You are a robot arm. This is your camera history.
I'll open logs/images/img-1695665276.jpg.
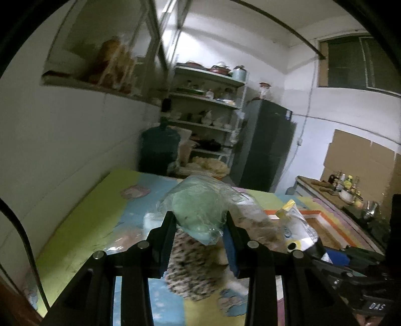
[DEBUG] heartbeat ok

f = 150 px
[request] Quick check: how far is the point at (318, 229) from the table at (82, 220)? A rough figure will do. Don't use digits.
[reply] Sixty-four centimetres.
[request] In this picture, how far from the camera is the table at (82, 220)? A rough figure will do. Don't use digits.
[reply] Twenty-four centimetres.
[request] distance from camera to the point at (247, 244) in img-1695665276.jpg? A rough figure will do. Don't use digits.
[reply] Eight centimetres.
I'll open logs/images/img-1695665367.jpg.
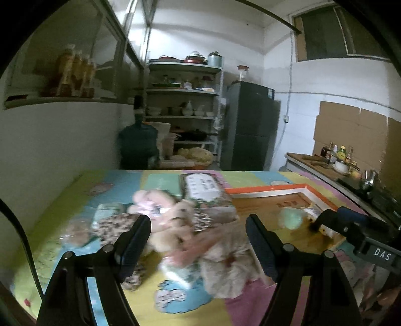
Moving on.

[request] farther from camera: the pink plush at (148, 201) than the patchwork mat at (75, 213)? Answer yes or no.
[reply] No.
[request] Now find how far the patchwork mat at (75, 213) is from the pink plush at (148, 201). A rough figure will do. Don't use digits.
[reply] Twenty-one centimetres.
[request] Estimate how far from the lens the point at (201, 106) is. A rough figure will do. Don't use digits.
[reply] One hundred ninety-eight centimetres.
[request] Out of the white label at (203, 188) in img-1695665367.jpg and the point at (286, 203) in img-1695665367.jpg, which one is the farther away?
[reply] The point at (286, 203) in img-1695665367.jpg.
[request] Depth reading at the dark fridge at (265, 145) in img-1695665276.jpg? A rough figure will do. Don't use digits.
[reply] One hundred ninety-seven centimetres.
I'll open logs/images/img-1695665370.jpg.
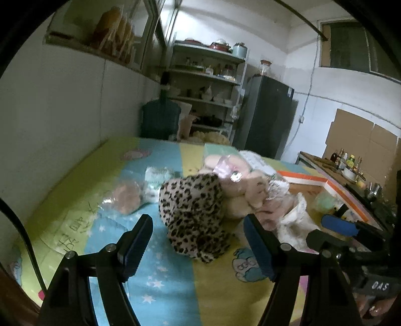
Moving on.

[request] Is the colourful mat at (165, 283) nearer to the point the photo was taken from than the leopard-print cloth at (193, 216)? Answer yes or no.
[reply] Yes.
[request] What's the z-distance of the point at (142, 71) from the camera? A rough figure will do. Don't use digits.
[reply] Ninety-six centimetres.
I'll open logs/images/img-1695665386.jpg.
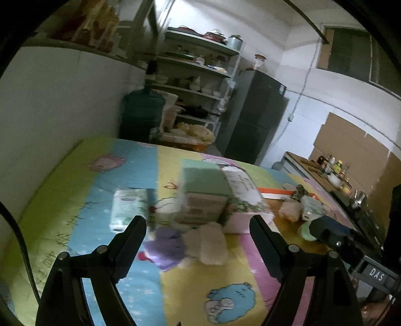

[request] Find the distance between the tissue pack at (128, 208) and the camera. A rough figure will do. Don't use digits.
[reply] Nineteen centimetres.
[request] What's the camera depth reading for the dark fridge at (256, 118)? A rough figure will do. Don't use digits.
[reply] One hundred eighty-eight centimetres.
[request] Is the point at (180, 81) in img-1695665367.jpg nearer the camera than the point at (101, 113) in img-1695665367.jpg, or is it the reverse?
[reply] The point at (101, 113) in img-1695665367.jpg.
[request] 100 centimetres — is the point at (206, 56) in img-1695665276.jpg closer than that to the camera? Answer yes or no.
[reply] No.
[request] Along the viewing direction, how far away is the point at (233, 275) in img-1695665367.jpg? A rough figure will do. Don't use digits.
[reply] Fifteen centimetres.
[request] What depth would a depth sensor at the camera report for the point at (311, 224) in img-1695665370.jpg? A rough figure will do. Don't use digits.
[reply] Nineteen centimetres.
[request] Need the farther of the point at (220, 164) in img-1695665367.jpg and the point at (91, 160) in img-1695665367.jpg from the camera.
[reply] The point at (220, 164) in img-1695665367.jpg.
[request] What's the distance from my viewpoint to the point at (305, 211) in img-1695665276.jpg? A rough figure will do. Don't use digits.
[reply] Thirty-nine centimetres.
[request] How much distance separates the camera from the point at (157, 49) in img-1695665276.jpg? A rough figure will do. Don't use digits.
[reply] Ninety-two centimetres.
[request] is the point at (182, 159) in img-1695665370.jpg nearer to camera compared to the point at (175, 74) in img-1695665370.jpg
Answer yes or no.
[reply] Yes.
